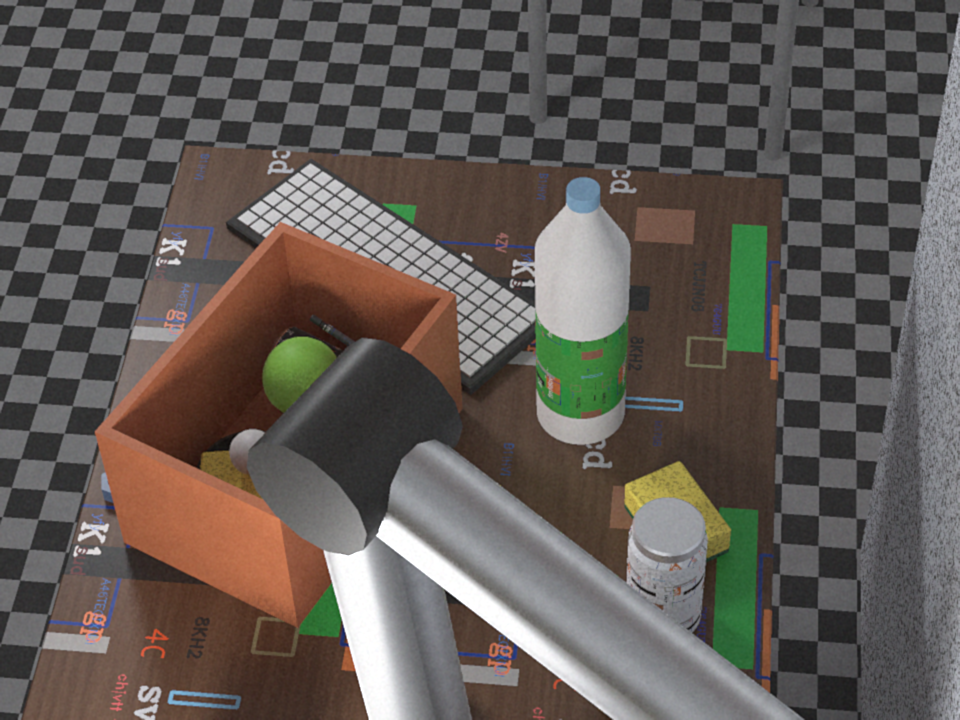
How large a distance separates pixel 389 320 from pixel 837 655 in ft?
3.18

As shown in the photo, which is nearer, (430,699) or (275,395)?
(430,699)

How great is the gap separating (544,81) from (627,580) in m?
1.57

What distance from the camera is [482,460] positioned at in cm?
210.3

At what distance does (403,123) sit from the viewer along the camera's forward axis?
343.8cm

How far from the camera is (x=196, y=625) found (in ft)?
6.52

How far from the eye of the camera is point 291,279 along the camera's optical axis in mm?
2128

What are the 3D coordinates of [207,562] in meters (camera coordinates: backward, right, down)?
(-1.986, -0.253, 0.188)

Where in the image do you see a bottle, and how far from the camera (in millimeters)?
(581, 319), 1972 millimeters

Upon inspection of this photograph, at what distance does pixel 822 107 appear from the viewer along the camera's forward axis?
11.270 ft

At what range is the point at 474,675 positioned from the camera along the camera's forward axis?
1.94 m

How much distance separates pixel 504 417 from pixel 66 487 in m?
1.04

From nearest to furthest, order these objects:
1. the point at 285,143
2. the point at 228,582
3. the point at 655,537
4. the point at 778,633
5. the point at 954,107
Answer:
the point at 655,537, the point at 228,582, the point at 954,107, the point at 778,633, the point at 285,143

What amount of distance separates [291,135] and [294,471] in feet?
7.04

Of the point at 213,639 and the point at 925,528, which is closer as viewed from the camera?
the point at 213,639

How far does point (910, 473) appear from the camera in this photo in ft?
7.65

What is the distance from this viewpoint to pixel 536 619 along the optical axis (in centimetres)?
133.5

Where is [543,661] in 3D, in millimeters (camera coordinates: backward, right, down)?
(-1356, 40, 191)
